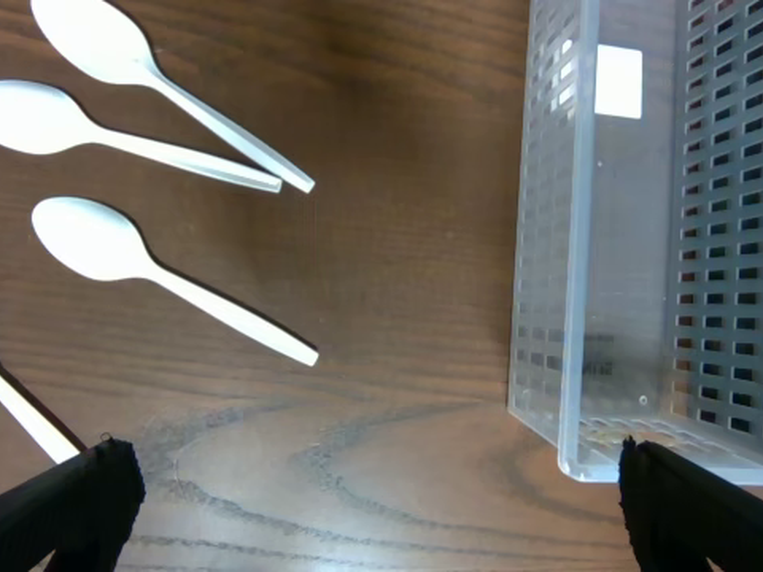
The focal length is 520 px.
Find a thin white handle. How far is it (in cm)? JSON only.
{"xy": [237, 316], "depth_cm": 28.4}
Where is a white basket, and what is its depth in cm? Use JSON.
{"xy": [668, 318], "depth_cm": 32.4}
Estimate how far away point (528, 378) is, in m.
0.274
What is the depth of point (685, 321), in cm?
31.6
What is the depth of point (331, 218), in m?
0.295
